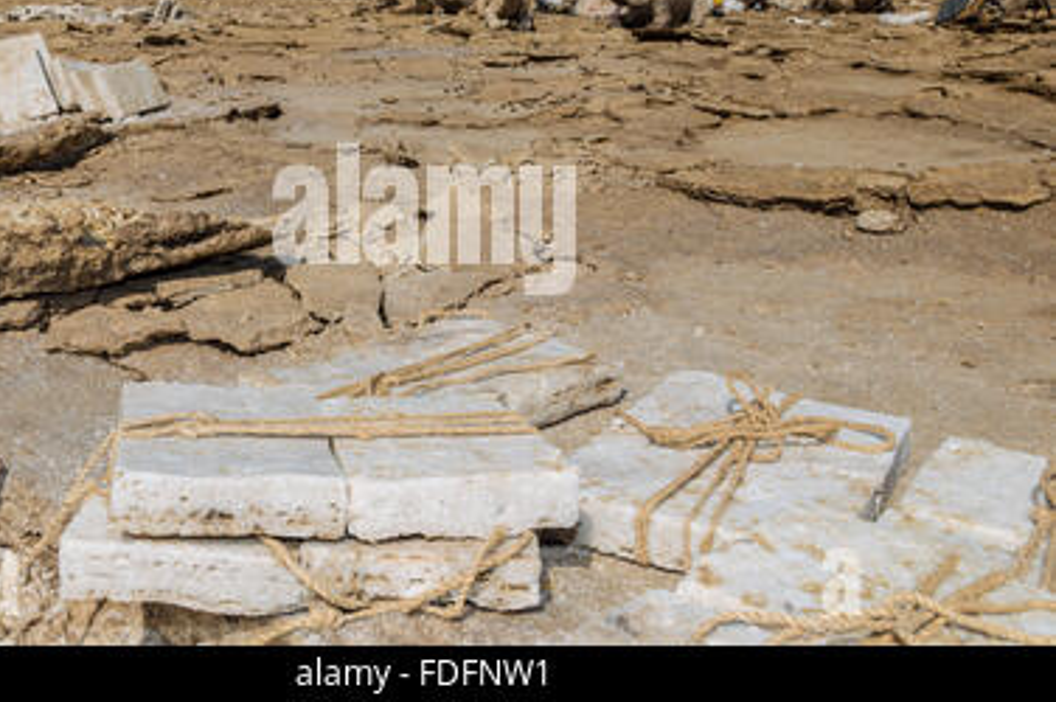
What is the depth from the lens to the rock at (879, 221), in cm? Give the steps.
Edge pixels: (854, 222), (904, 222)
Actual span parallel to the image plane ≈ 27.5 cm
Span in the image = 904 - 854 = 50 px
Focal length ≈ 1020 px
Distance from the camera = focal length · actual span / span in the image = 1020 · 27.5 / 50 = 561.0 cm
